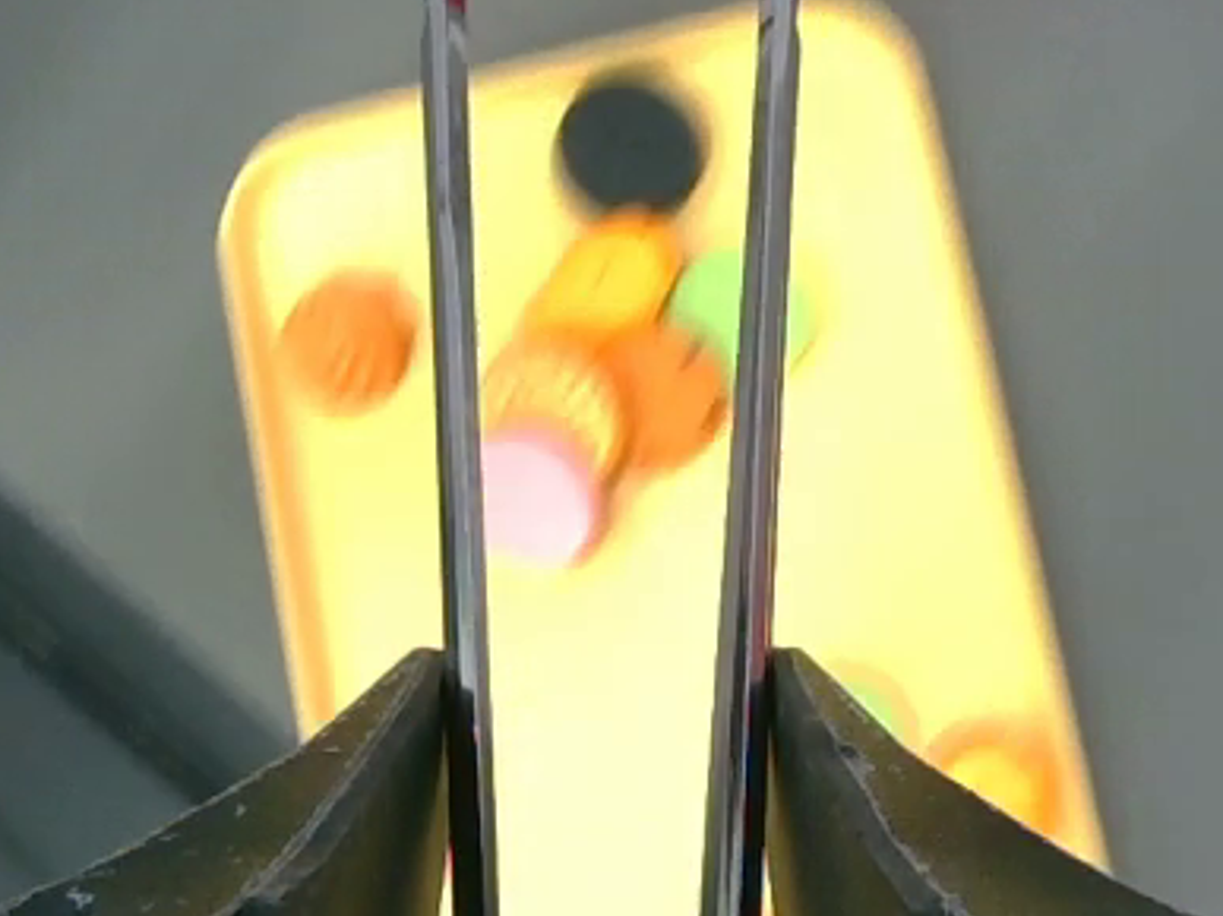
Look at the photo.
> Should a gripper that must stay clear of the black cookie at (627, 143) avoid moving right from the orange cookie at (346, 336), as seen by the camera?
yes
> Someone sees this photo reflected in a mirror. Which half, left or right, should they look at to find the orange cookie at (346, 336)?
right
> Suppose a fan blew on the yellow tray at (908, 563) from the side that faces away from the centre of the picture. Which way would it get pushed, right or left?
left
